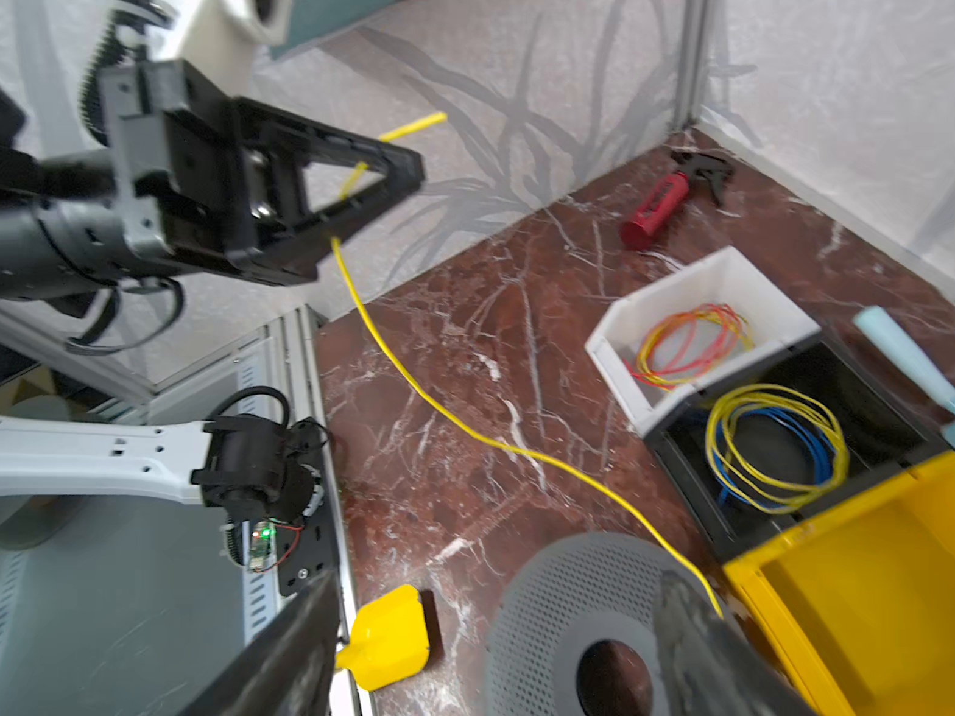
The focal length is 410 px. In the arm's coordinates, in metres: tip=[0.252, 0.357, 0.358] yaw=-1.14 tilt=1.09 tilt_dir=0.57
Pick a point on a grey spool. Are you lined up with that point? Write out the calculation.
Grey spool: pixel (580, 598)
Spot straight below the gripper: (579, 636)
Error right in the image: about 0.004 m
Error up in the image: about 0.025 m
Image right, in the arm's axes = (cos(yaw), sin(yaw)) = (cos(-1.14), sin(-1.14)) = (0.418, -0.909)
Image up, in the arm's axes = (-sin(yaw), cos(yaw)) = (0.909, 0.418)
Move = error right * image right + error up * image up = 0.004 * (0.418, -0.909) + 0.025 * (0.909, 0.418) = (0.024, 0.007) m
Target = tip + move = (0.252, 0.357) + (0.024, 0.007) = (0.276, 0.364) m
Distance to move = sqrt(0.024^2 + 0.007^2) = 0.025 m
Lined up (within 0.02 m)? 0.025 >= 0.02, so no
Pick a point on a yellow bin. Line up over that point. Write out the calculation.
Yellow bin: pixel (917, 605)
Spot straight below the gripper: (579, 636)
Error right in the image: about 0.263 m
Error up in the image: about 0.017 m
Image right, in the arm's axes = (cos(yaw), sin(yaw)) = (cos(-1.14), sin(-1.14)) = (0.418, -0.909)
Image up, in the arm's axes = (-sin(yaw), cos(yaw)) = (0.909, 0.418)
Move = error right * image right + error up * image up = 0.263 * (0.418, -0.909) + 0.017 * (0.909, 0.418) = (0.125, -0.232) m
Target = tip + move = (0.252, 0.357) + (0.125, -0.232) = (0.377, 0.125) m
Distance to move = sqrt(0.125^2 + (-0.232)^2) = 0.264 m
Lined up already (within 0.02 m)? 0.264 >= 0.02, so no
